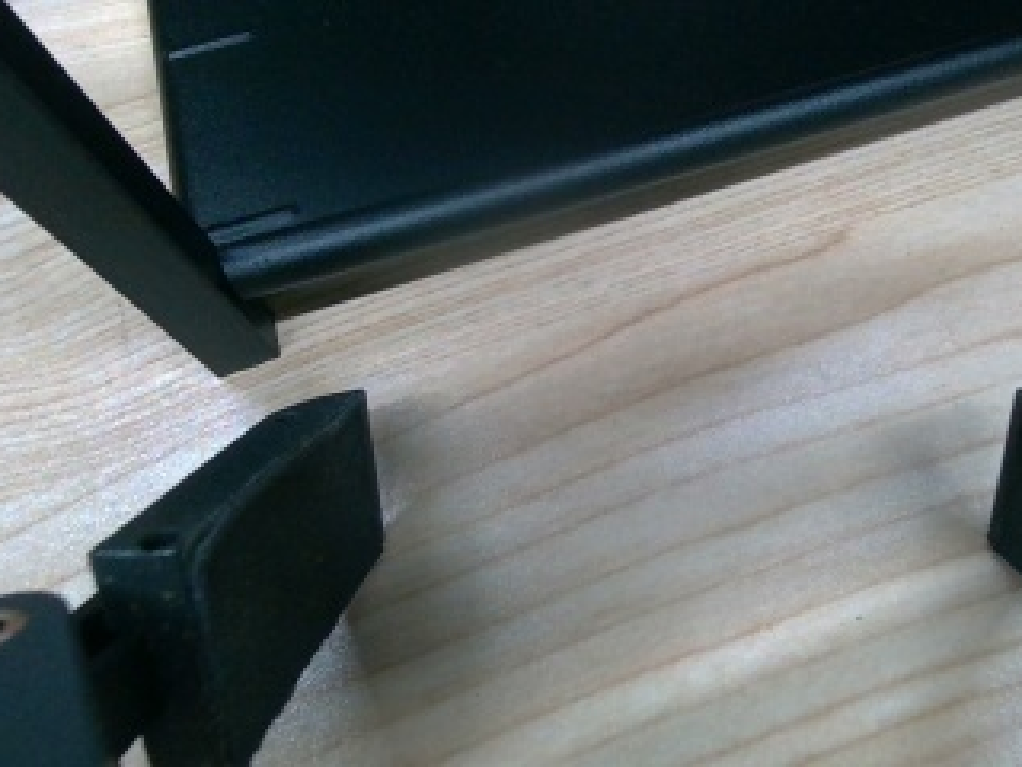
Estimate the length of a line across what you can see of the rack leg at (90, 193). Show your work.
Physical span ≈ 1.4 cm
Edge pixels: (50, 230), (136, 154)
Span in the image = √((136 − 50)² + (230 − 154)²) = 115 px
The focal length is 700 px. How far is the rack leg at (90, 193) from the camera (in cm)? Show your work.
Depth = focal length × physical span / span in the image = 700 × 1.4 / 115 = 8.5 cm
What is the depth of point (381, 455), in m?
0.122
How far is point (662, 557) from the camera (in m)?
0.115
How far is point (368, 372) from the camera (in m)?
0.129
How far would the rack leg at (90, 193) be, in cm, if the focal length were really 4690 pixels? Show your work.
Depth = focal length × physical span / span in the image = 4690 × 1.4 / 115 = 57.1 cm
